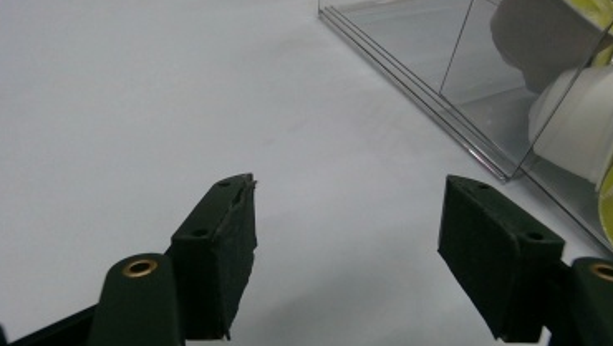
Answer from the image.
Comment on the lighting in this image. Dim, soft and slightly uneven.
Q: distance between the spot at (193, 166) and the box wall @ (424, 73) (centimeters)? Tell me briefly. roughly 15.0 cm
Let me check the distance from the spot at (468, 214) to the spot at (269, 88). (Unit: centimeters) Tell me briefly. Just about 15.6 cm.
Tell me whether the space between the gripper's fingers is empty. Yes, nothing is held between the fingers.
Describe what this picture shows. Two dark gripper fingers are held open over a plain pale grey surface, with part of a clear-walled container holding white and yellow items at the upper right.
